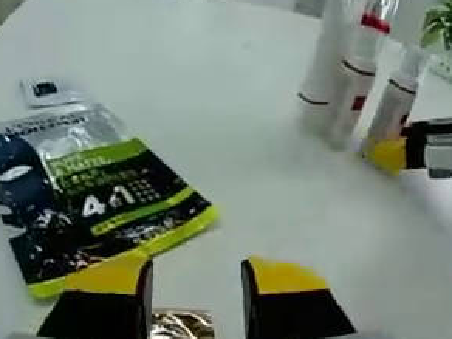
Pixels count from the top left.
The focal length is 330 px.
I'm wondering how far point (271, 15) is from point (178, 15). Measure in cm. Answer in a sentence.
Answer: From point (178, 15) to point (271, 15) it is 42.8 cm.
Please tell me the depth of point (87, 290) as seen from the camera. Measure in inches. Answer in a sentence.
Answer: The depth of point (87, 290) is 3.3 in.
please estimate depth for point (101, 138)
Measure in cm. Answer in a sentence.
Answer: From where the picture was taken, point (101, 138) is about 23.3 cm away.
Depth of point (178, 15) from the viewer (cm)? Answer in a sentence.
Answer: Point (178, 15) appears at a camera distance of 63.7 cm.
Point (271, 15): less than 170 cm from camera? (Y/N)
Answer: Y
